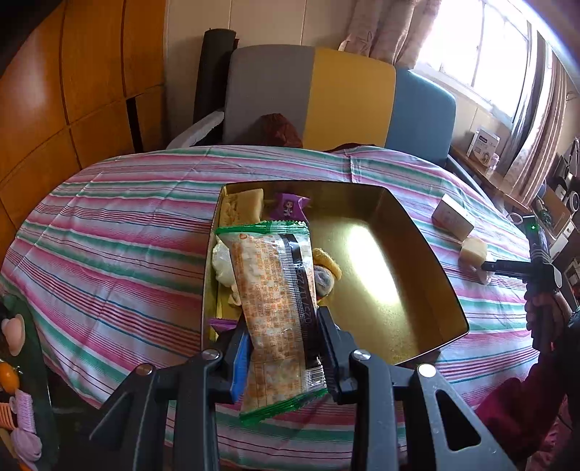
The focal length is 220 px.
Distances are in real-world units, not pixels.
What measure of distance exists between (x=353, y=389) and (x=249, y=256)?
7.8cm

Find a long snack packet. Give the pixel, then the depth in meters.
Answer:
(276, 301), 0.105 meters

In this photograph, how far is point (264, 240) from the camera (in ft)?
0.393

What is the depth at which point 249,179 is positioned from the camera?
1.373 feet

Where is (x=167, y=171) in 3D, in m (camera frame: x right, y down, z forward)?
(-0.271, -0.187, 0.437)

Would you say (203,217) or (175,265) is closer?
(175,265)

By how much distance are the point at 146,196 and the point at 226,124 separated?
2.345 ft

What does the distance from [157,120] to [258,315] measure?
139.6cm

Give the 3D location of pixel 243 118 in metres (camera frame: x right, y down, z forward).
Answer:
(-0.191, -0.616, 0.873)

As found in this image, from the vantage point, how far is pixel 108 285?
23.8 cm

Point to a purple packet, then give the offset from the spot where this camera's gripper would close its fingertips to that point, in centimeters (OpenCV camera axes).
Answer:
[289, 207], offset (0.6, -9.8, 17.4)

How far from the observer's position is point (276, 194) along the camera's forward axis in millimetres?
321

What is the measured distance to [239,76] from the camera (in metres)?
0.752

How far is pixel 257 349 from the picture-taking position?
93 mm

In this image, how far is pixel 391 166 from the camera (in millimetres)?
481

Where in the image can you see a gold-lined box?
(406, 232)

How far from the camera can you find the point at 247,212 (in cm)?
29.3

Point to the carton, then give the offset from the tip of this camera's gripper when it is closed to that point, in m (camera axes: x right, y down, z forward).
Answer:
(453, 217), offset (0.360, -0.110, 0.242)

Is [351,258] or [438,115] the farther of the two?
[438,115]
